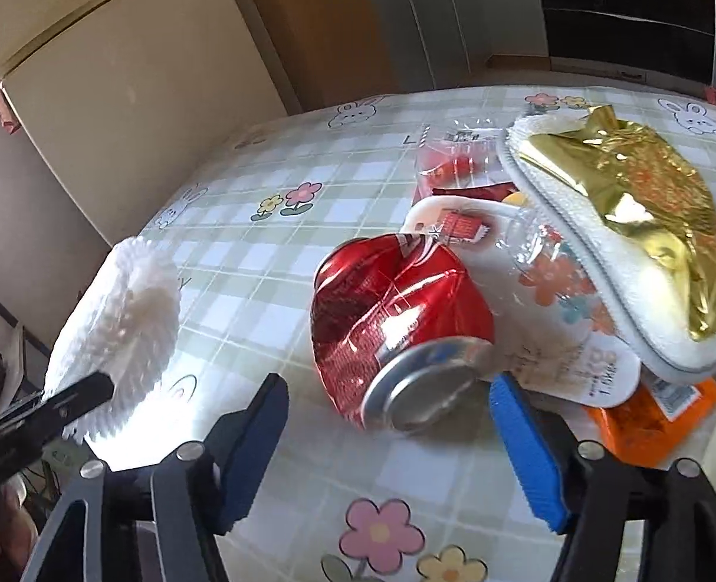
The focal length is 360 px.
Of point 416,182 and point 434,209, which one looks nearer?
point 434,209

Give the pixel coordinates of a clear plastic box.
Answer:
(449, 158)

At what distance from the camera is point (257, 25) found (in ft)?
1.98

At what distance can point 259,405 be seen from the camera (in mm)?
95

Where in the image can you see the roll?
(125, 323)

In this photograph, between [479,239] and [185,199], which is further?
[185,199]

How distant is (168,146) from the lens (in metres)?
0.56

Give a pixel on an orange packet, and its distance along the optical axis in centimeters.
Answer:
(667,412), 12.3 centimeters

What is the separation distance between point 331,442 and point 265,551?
3.00 inches

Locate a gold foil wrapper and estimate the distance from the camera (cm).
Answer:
(644, 187), 11.1 cm

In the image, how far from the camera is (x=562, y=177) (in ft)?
0.41

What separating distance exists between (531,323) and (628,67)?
1.95 meters

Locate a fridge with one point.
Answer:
(95, 87)

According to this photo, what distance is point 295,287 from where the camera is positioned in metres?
0.28

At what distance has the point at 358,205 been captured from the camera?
32.0 cm

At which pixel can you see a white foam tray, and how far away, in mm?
(559, 363), 157 mm

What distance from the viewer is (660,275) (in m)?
0.10

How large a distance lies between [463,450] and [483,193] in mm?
160

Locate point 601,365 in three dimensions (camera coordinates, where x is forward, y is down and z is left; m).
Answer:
(0.144, 0.037, -0.117)

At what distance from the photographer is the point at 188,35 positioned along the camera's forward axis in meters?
0.50

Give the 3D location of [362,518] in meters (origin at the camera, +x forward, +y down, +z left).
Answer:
(0.155, 0.112, 0.000)

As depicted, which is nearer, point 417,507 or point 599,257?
point 599,257

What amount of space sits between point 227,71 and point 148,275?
24.38 inches
